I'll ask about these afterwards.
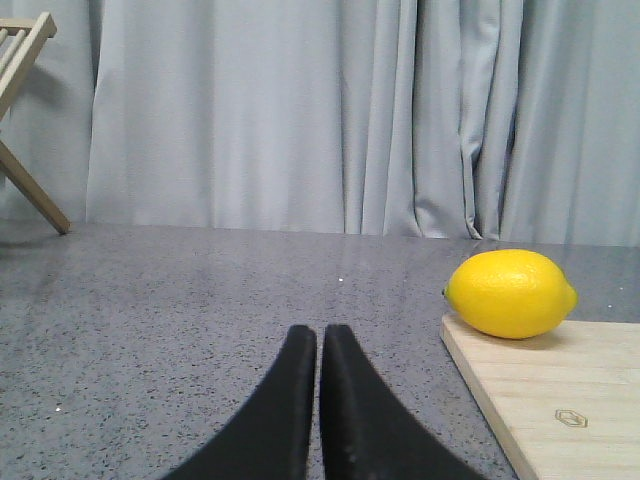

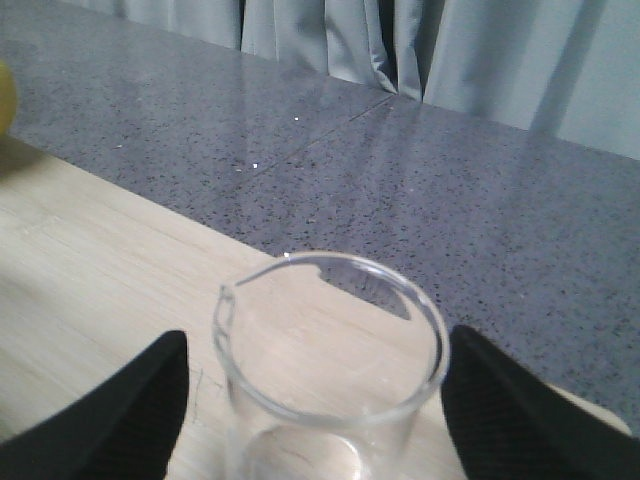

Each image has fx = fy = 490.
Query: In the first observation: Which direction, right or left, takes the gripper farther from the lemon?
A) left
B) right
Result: A
